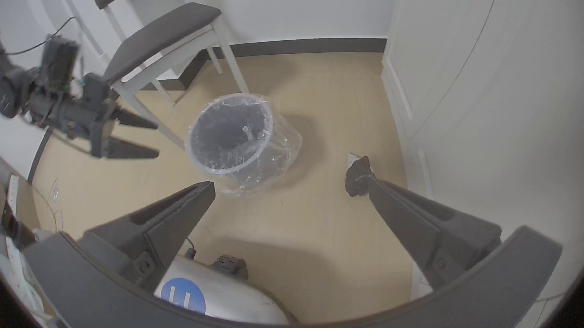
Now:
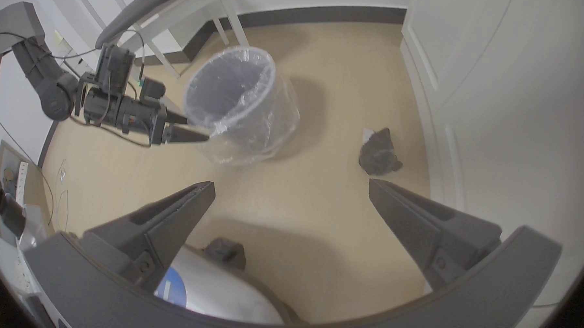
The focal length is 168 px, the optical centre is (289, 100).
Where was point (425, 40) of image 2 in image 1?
[402, 74]
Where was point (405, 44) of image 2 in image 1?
[385, 74]
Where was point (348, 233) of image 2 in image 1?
[338, 246]
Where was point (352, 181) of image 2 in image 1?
[340, 201]
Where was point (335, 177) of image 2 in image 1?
[325, 198]
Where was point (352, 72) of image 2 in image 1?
[337, 102]
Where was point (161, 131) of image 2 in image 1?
moved
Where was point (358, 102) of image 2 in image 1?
[343, 130]
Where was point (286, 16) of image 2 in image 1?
[276, 47]
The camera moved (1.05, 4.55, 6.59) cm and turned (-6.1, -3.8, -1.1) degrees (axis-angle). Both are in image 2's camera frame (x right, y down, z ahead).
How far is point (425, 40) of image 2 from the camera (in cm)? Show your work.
Match in image 1: (402, 74)
Lens distortion: too large to triangulate
Depth ~ 39.9 cm
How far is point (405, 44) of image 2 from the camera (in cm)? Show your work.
Match in image 1: (385, 74)
Lens distortion: too large to triangulate
Depth ~ 58.0 cm
